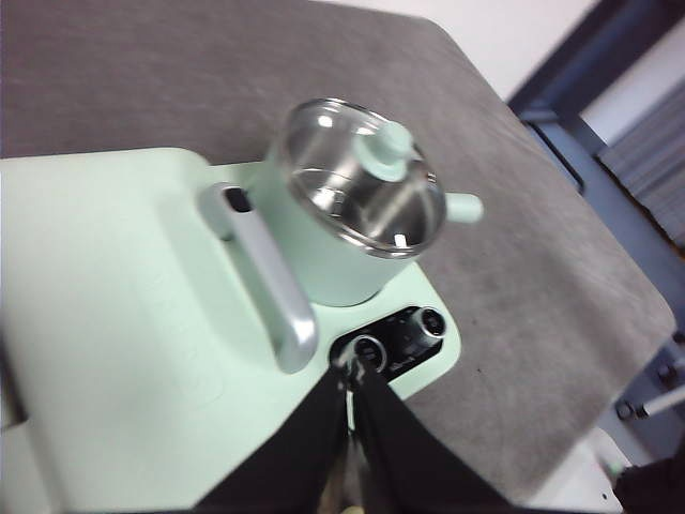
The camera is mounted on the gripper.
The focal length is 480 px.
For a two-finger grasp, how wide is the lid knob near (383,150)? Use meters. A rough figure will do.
About 0.04 m, judging by the image.
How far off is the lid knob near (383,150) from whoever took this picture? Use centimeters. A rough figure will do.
Around 37 cm.
